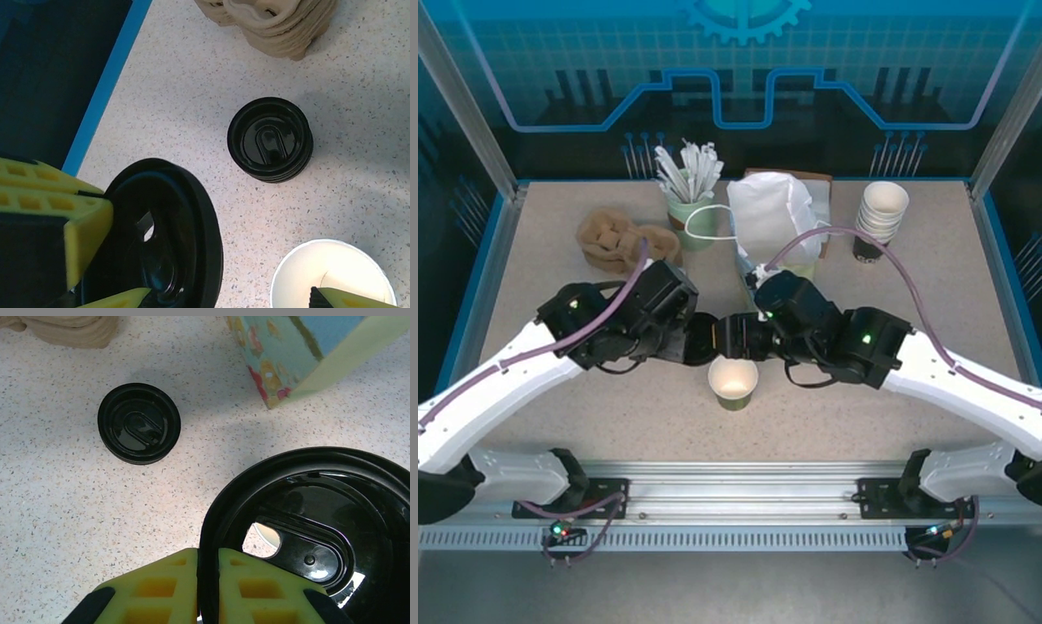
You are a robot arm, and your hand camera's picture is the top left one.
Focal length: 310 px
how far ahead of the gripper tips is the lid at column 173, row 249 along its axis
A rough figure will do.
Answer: ~3 centimeters
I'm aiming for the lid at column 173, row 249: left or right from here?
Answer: left
